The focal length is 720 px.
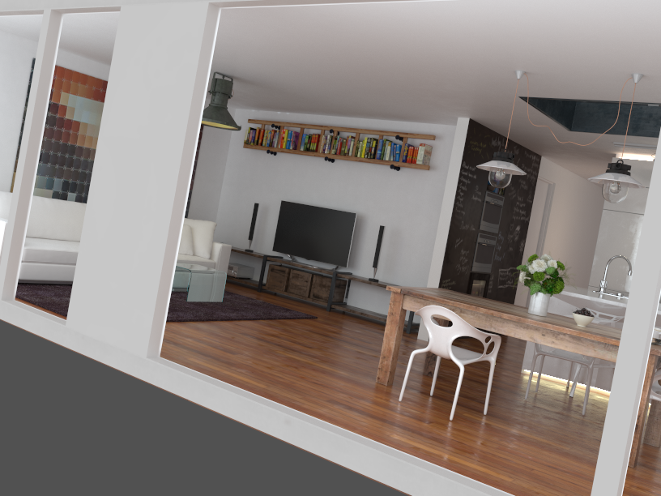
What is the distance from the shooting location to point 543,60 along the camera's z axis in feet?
16.6

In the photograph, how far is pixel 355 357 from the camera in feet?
20.7

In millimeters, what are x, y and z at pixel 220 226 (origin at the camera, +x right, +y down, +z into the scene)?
(-1633, -319, 10620)

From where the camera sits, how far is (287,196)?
32.7ft

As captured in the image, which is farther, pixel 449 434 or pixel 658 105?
pixel 658 105

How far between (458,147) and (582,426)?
362cm

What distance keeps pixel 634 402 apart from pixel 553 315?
9.32 feet

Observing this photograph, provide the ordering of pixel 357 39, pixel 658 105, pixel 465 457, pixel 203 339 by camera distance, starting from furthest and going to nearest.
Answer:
pixel 658 105 → pixel 203 339 → pixel 357 39 → pixel 465 457

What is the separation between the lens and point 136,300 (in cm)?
424

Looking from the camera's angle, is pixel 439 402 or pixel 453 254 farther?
pixel 453 254

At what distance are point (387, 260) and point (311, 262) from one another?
1.17 metres

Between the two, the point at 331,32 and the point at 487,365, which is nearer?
the point at 331,32

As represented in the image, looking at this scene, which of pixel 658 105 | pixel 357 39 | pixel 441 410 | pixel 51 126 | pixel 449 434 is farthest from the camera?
pixel 51 126

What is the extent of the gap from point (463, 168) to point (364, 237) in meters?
1.76

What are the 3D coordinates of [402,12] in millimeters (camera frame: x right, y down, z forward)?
(454, -1475, 4484)

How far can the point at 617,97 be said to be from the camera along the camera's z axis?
5787 millimetres

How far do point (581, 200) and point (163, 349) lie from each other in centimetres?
861

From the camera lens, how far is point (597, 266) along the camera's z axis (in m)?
8.56

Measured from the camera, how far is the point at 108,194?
4454 mm

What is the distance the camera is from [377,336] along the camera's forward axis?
772 centimetres

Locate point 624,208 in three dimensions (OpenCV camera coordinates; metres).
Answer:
(3.40, -0.46, 8.43)

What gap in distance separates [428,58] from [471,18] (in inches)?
47.1

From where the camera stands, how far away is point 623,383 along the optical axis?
2.72m
